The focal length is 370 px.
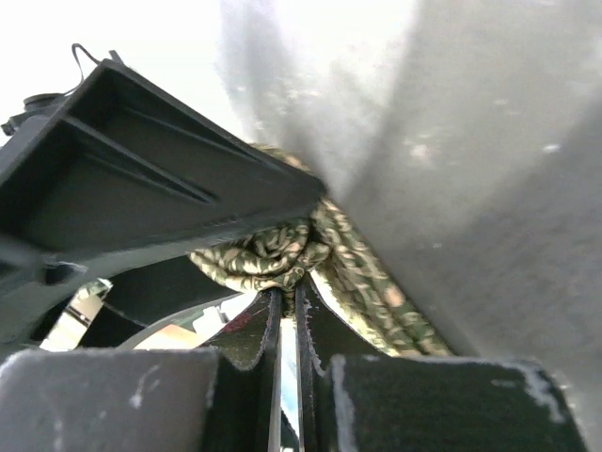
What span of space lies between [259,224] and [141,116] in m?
0.054

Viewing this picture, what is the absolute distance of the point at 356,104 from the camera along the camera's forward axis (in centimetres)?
9.0

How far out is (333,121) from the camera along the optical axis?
10.3 cm

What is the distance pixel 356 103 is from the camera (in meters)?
0.090

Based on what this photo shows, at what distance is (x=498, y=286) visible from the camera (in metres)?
0.076

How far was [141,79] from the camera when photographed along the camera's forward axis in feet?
0.375

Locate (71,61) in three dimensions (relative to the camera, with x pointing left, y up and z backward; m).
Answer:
(0.428, 0.312, -0.678)

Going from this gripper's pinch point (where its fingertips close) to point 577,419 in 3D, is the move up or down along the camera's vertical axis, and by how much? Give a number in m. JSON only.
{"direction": "down", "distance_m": 0.018}

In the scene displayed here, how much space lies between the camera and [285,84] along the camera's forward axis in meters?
0.118

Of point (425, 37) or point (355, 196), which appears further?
point (355, 196)

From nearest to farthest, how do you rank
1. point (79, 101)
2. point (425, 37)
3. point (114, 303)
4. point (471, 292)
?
point (425, 37)
point (471, 292)
point (79, 101)
point (114, 303)

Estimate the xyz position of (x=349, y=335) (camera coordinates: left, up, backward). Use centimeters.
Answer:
(-1.1, -2.5, -8.5)

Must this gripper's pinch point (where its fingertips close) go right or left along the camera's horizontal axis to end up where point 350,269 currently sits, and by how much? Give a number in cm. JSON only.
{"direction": "right", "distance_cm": 1.9}

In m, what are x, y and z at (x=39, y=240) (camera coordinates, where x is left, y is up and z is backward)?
(0.071, -0.003, -0.098)

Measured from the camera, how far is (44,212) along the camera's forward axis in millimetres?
103

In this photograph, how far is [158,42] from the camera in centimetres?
25.2

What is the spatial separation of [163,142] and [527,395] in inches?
4.53

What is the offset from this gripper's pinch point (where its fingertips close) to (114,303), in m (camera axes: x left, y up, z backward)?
(0.081, -0.014, -0.017)

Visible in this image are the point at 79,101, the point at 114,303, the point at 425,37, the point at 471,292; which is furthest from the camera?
the point at 114,303

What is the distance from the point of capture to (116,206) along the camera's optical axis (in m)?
0.107

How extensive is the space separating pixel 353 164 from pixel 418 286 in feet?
0.128

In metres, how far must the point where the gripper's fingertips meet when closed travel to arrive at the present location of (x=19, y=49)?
0.759

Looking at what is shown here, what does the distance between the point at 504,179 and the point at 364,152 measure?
0.040 metres

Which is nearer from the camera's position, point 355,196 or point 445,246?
point 445,246

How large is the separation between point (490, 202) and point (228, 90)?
13.6 centimetres

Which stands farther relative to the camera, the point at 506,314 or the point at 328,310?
the point at 328,310

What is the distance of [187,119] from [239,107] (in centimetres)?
5.3
